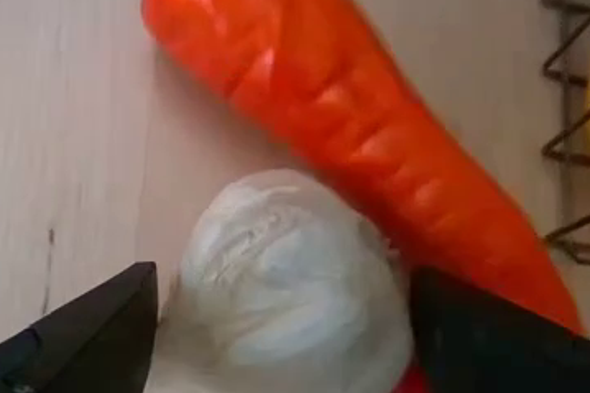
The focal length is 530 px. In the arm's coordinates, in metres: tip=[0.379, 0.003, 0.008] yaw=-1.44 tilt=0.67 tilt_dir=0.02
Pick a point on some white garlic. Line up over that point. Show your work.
White garlic: at (285, 337)
Where the gripper would land: (288, 286)
Offset right in the image ≈ -0.005 m
Offset up in the image ≈ -0.012 m
Image right, in the arm's axes = (cos(yaw), sin(yaw)) = (cos(-1.44), sin(-1.44)) = (0.130, -0.991)
Image up, in the arm's axes = (-sin(yaw), cos(yaw)) = (0.991, 0.130)
Move = offset right × image right + offset up × image up = -0.005 × (0.130, -0.991) + (-0.012) × (0.991, 0.130) = (-0.013, 0.003) m
Goal = tip + move = (0.379, 0.003) + (-0.013, 0.003) = (0.366, 0.006) m
Length of the move = √((-0.013)² + 0.003²) = 0.013 m
Already lined up (within 0.02 m)? 0.013 < 0.02, so yes
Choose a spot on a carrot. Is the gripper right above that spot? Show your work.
Carrot: at (255, 18)
Where the gripper would land: (288, 286)
Offset right in the image ≈ -0.009 m
Offset up in the image ≈ 0.050 m
Image right, in the arm's axes = (cos(yaw), sin(yaw)) = (cos(-1.44), sin(-1.44)) = (0.130, -0.991)
Image up, in the arm's axes = (-sin(yaw), cos(yaw)) = (0.991, 0.130)
Move = offset right × image right + offset up × image up = -0.009 × (0.130, -0.991) + 0.050 × (0.991, 0.130) = (0.048, 0.015) m
Goal = tip + move = (0.379, 0.003) + (0.048, 0.015) = (0.427, 0.018) m
Length of the move = √(0.048² + 0.015²) = 0.050 m
Lined up (within 0.02 m)? 0.050 ≥ 0.02, so no
